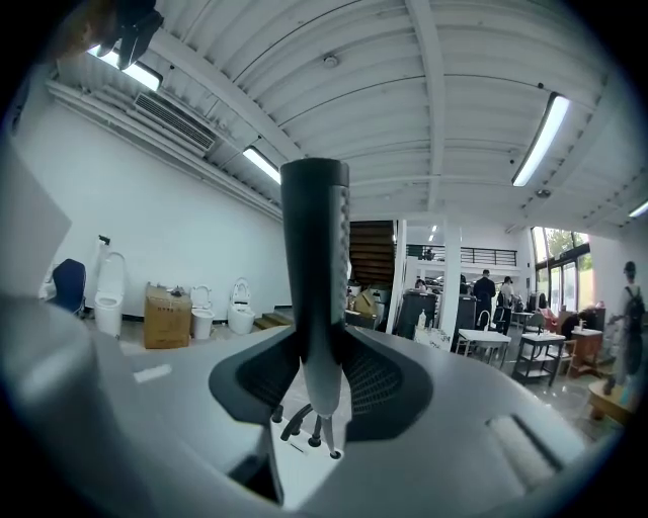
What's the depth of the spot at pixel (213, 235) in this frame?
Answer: 2.458 metres
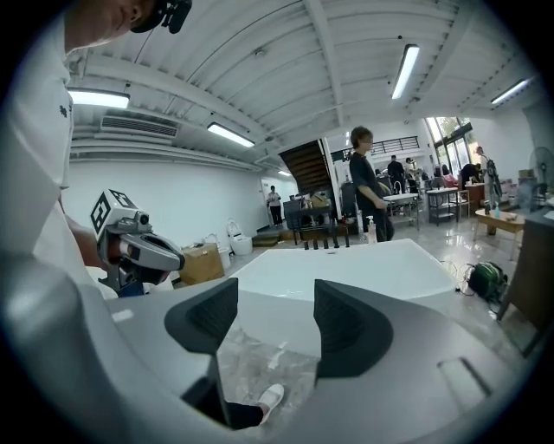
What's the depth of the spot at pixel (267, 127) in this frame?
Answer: 2.652 metres
